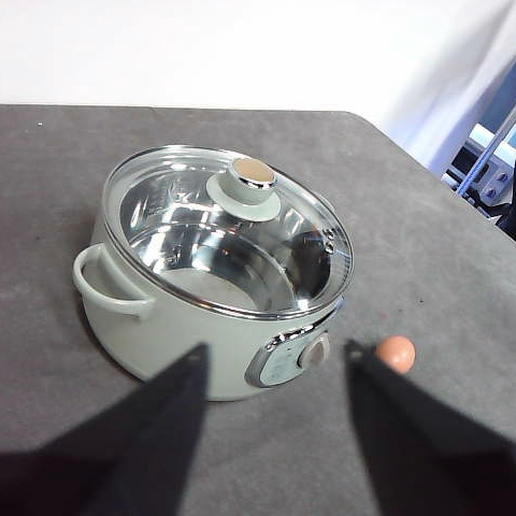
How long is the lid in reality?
Somewhere around 23.2 centimetres.
